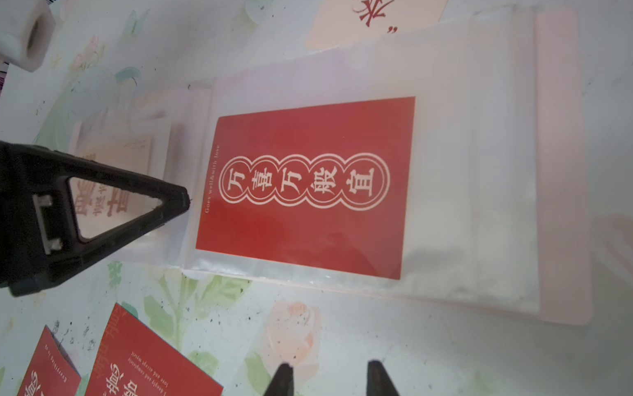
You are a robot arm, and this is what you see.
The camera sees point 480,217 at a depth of 13.6 cm.
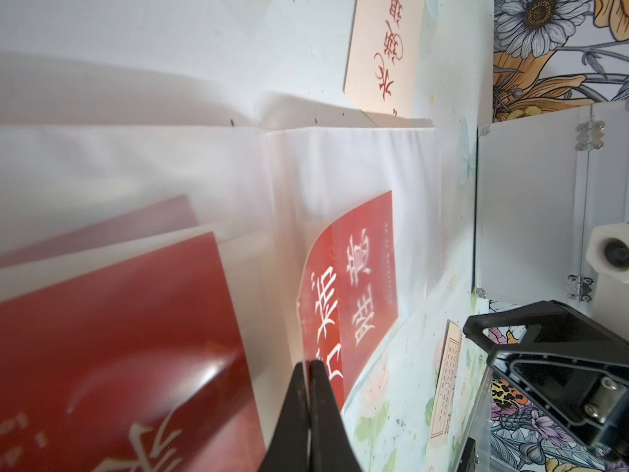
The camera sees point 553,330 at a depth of 22.0 cm.
